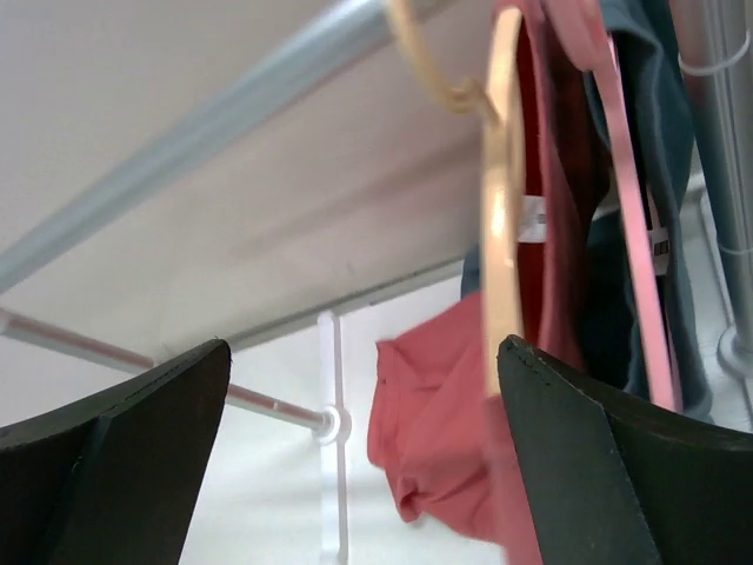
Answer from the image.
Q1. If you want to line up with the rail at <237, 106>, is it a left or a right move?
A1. left

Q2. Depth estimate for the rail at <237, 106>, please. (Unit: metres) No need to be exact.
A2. 0.18 metres

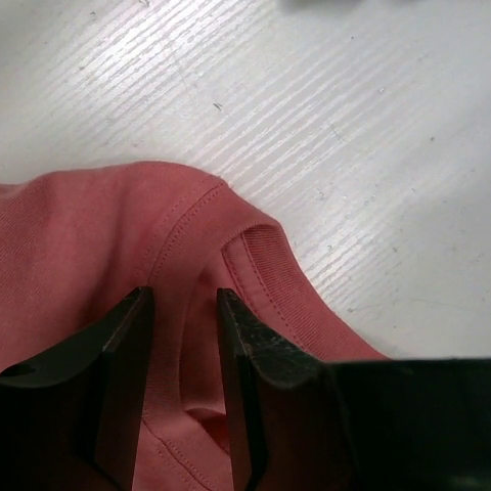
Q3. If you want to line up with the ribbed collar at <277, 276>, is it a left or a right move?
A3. right

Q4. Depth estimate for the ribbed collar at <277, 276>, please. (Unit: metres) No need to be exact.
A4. 0.16 metres

